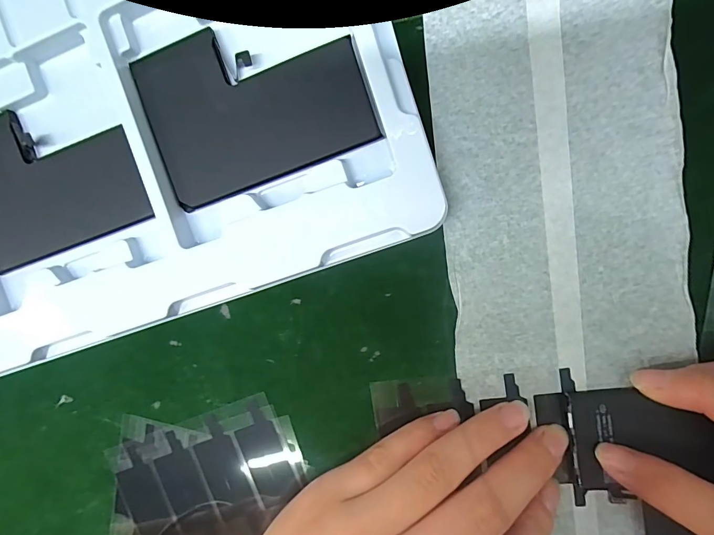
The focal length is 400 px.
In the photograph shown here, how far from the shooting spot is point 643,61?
0.493 ft

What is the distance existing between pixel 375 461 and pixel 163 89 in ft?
0.579

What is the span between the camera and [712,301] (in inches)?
6.08

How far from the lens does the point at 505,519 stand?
0.460 feet

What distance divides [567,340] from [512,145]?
0.267 feet

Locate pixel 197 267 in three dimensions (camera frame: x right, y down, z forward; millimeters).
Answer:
(-67, 0, 169)

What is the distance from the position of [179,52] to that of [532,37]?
142 millimetres

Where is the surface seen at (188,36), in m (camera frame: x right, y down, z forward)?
(-0.070, -0.096, 0.168)

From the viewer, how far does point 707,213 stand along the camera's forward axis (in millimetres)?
152

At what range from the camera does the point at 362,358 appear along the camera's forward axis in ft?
0.574

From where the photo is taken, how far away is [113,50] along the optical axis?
165 millimetres

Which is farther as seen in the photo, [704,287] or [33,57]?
[33,57]

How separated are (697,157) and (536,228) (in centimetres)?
6.1

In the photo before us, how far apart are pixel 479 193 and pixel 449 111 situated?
35 millimetres

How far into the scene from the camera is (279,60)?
0.543 feet

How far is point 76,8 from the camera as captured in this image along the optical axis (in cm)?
16.4

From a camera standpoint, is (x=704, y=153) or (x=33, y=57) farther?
(x=33, y=57)

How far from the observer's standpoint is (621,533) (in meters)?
0.166

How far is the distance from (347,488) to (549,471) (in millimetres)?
78

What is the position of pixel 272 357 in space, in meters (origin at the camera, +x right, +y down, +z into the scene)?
(-0.038, 0.040, 0.181)
